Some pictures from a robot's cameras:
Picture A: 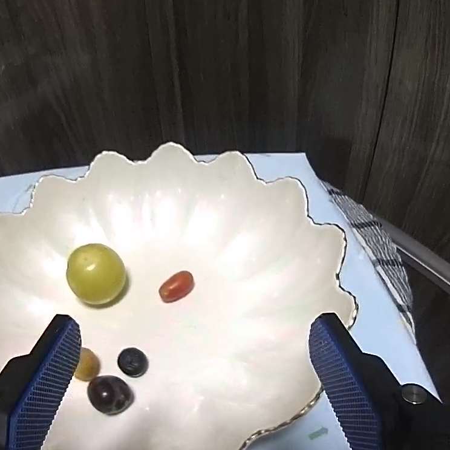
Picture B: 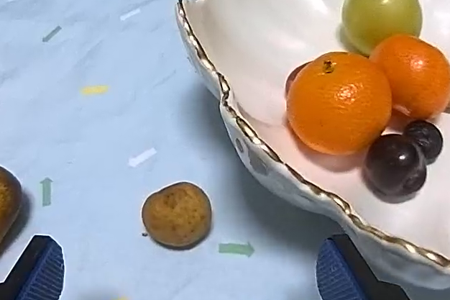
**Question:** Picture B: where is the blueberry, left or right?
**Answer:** Right.

